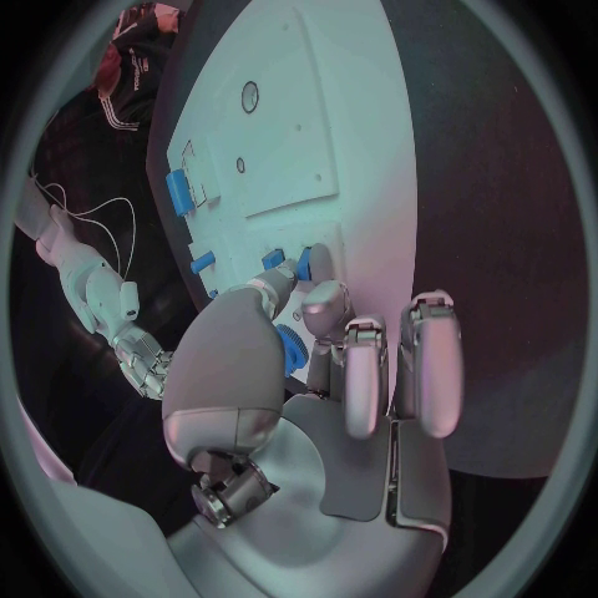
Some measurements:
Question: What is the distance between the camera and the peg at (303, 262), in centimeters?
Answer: About 12.3cm.

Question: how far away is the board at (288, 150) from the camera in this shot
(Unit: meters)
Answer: The camera is 0.103m from the board at (288, 150).

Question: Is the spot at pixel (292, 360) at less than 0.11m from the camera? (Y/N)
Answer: N

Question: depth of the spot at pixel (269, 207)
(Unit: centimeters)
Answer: Close to 13.6cm.

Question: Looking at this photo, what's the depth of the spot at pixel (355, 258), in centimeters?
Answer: 11.9cm, roughly.

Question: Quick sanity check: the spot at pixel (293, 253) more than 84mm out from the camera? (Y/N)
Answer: Y

